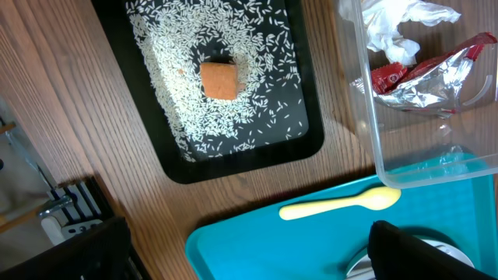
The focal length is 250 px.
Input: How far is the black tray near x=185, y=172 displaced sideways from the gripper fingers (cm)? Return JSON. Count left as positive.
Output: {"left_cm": 8.0}
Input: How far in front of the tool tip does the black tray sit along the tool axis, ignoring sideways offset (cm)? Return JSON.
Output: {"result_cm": 19.5}
